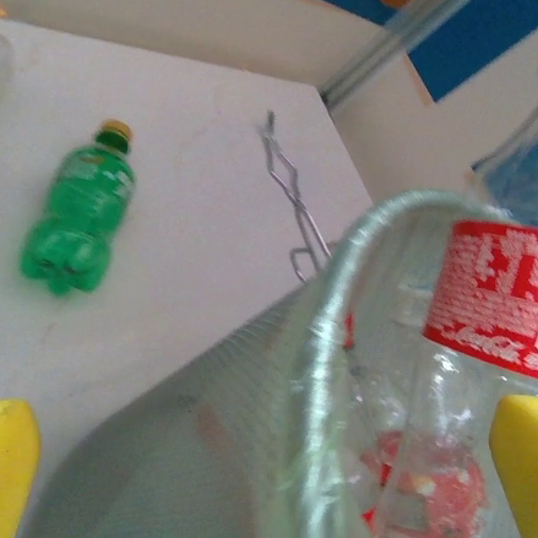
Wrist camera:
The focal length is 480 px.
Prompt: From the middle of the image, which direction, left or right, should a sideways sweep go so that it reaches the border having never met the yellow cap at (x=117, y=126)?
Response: Right.

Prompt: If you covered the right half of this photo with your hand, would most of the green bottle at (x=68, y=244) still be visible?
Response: Yes.

